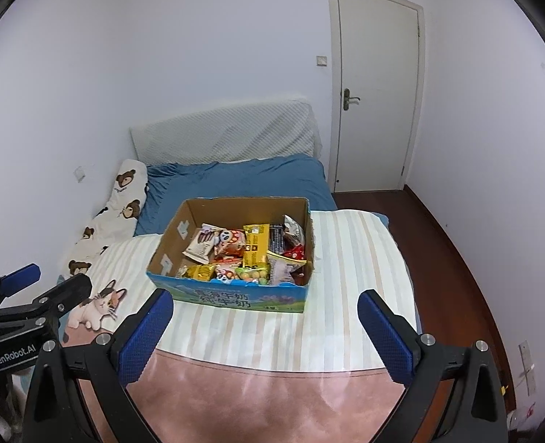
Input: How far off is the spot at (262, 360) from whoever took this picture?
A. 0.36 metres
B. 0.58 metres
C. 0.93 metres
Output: A. 0.36 metres
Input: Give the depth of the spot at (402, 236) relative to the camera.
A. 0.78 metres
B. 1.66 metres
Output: B. 1.66 metres
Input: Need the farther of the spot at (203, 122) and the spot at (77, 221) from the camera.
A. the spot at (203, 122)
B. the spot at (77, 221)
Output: A. the spot at (203, 122)
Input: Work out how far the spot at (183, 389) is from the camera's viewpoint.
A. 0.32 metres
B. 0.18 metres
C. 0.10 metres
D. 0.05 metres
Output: A. 0.32 metres
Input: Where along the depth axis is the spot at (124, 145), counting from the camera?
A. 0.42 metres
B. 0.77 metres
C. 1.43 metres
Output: C. 1.43 metres
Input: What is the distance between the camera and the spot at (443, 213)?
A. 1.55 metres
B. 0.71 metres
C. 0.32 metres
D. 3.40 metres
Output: A. 1.55 metres
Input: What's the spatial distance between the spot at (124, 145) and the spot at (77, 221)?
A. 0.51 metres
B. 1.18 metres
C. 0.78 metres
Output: C. 0.78 metres
